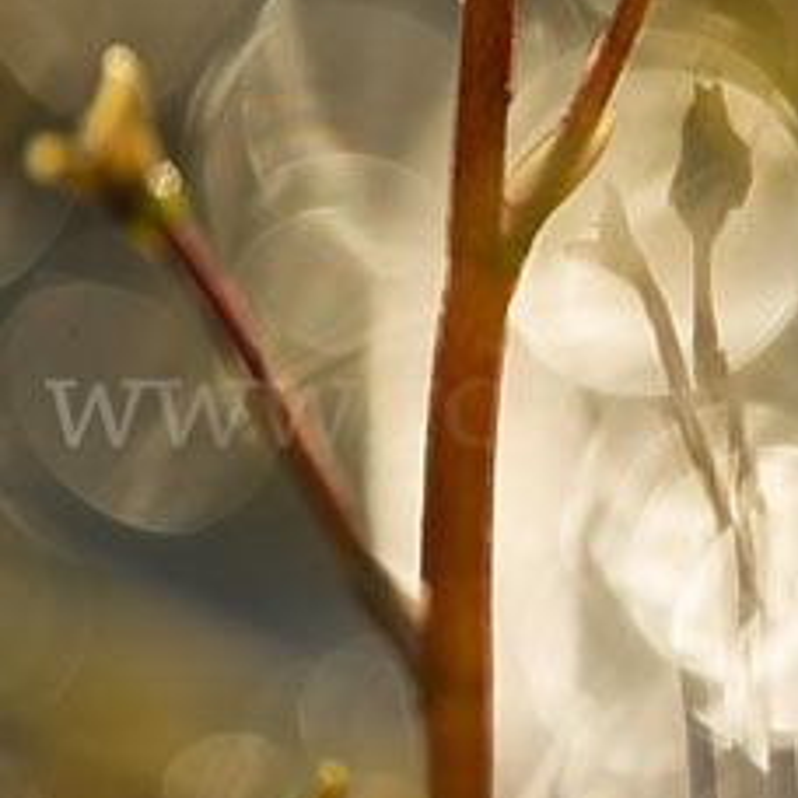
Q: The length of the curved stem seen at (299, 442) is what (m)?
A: 0.012 m.
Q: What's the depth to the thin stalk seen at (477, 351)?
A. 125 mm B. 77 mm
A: B
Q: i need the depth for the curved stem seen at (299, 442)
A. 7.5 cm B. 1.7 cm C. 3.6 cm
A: A
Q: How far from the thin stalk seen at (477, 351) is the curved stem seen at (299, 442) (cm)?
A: 0.5 cm.
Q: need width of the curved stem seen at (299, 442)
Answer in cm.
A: 0.1 cm.
